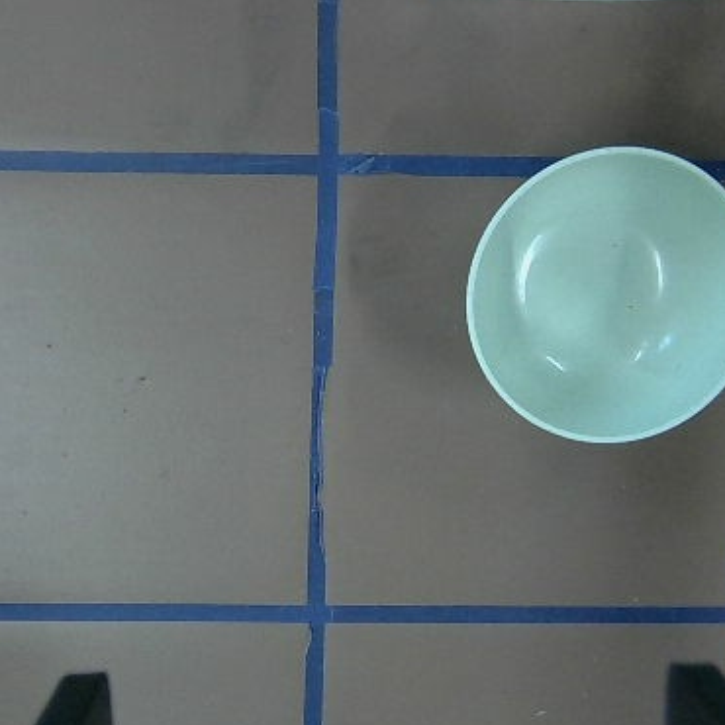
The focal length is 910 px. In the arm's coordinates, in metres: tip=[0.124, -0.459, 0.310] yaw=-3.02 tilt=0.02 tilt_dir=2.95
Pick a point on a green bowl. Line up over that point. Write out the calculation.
Green bowl: pixel (614, 277)
Spot straight below the gripper: (328, 400)
Error right in the image ≈ 0.146 m
Error up in the image ≈ 0.060 m
Image right, in the arm's axes = (cos(yaw), sin(yaw)) = (cos(-3.02), sin(-3.02)) = (-0.993, -0.121)
Image up, in the arm's axes = (-sin(yaw), cos(yaw)) = (0.121, -0.993)
Move = error right × image right + error up × image up = 0.146 × (-0.993, -0.121) + 0.060 × (0.121, -0.993) = (-0.138, -0.077) m
Target = tip + move = (0.124, -0.459) + (-0.138, -0.077) = (-0.014, -0.536) m
Distance to move = √((-0.138)² + (-0.077)²) = 0.158 m
Already lined up (within 0.02 m)? 0.158 ≥ 0.02, so no
